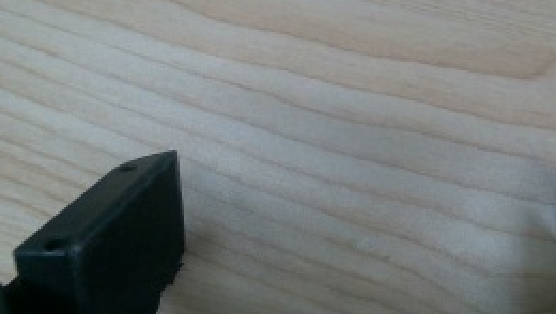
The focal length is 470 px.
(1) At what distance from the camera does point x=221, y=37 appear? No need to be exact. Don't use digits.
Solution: Thirteen centimetres
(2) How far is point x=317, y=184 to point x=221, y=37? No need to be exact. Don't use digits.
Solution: Five centimetres
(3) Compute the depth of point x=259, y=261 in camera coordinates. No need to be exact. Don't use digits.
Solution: Ten centimetres
